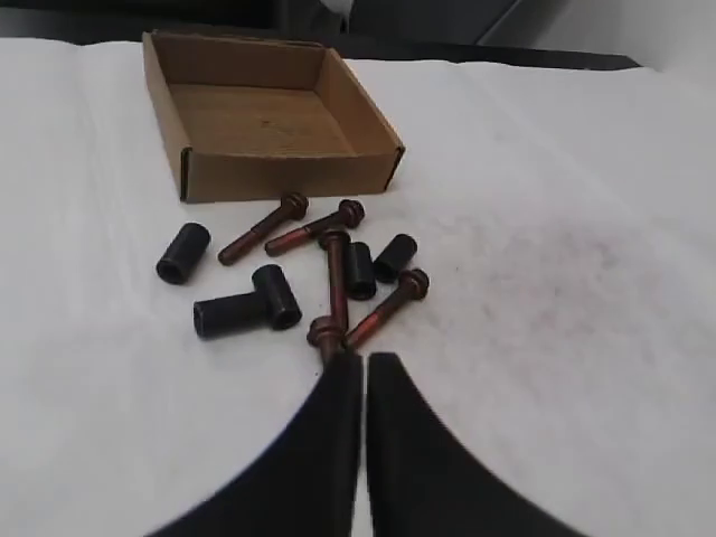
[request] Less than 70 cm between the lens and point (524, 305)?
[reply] yes
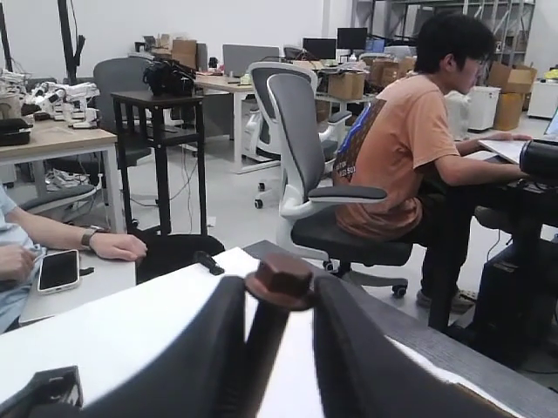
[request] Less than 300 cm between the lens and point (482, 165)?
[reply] yes
